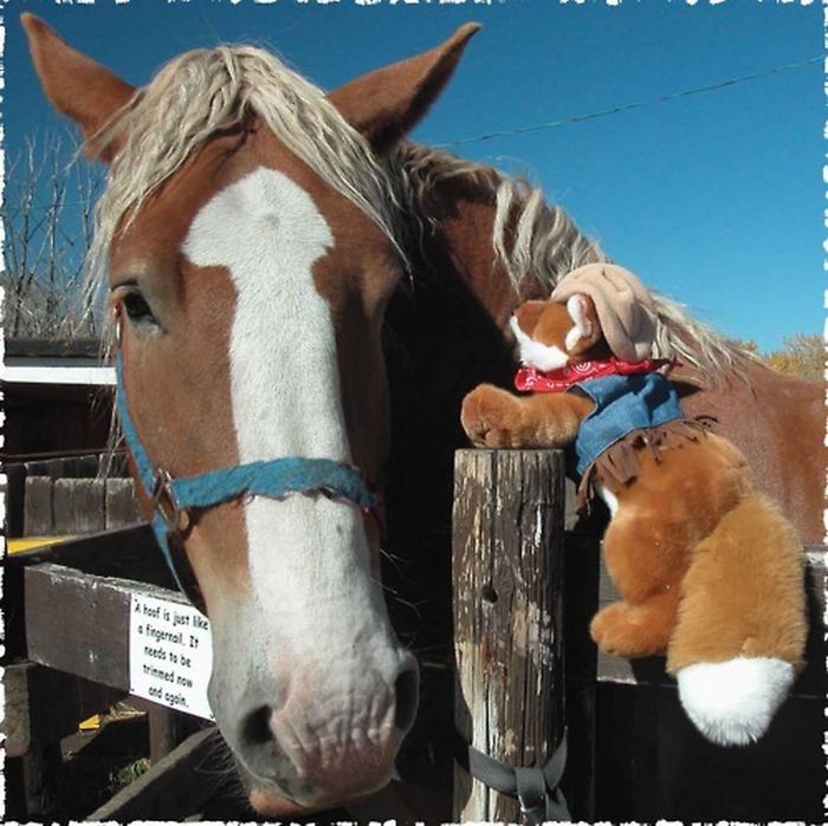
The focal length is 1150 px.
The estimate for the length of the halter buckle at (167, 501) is six centimetres.
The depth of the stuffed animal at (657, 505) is ninety-four centimetres.
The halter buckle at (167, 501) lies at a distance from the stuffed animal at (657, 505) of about forty-four centimetres.
